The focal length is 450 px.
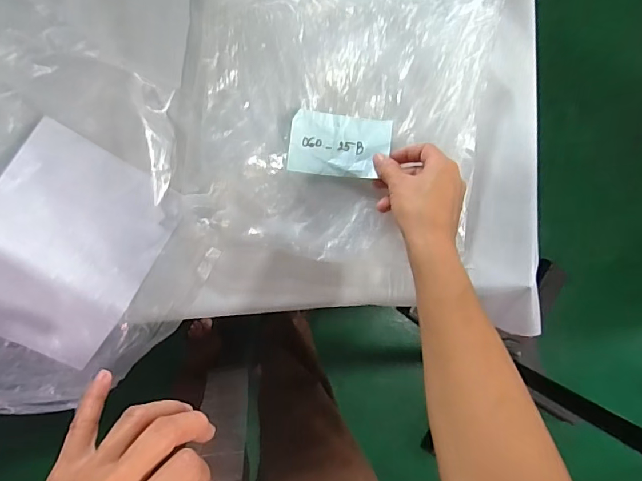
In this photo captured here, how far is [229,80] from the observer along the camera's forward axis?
0.422 metres

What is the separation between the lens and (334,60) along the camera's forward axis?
437 mm

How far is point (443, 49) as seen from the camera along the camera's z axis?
442mm

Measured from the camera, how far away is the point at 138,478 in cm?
23.1

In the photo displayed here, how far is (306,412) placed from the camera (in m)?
0.779

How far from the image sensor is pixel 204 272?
43.6 cm

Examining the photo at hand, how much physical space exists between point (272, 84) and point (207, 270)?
191mm

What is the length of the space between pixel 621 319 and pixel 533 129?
1.405 m

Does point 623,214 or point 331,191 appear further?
point 623,214

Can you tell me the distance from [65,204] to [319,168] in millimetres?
240

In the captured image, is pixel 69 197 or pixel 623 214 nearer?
pixel 69 197

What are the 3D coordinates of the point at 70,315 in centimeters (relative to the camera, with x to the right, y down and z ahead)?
(-23.3, 6.9, 40.9)

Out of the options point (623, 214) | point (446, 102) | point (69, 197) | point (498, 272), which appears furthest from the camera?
point (623, 214)

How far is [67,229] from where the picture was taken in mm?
404

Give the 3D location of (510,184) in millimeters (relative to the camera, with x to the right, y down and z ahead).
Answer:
(208, -62, 504)

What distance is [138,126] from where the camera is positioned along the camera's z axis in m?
0.409

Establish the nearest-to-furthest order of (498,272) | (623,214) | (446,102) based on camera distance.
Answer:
(446,102) → (498,272) → (623,214)

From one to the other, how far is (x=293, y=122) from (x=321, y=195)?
0.076 m

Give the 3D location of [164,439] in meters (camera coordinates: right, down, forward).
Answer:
(-0.087, 0.111, 0.246)

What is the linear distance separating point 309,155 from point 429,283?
17.8 cm

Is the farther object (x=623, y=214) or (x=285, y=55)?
(x=623, y=214)

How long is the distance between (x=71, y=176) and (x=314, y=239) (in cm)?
23.3

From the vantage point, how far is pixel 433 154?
41.8cm
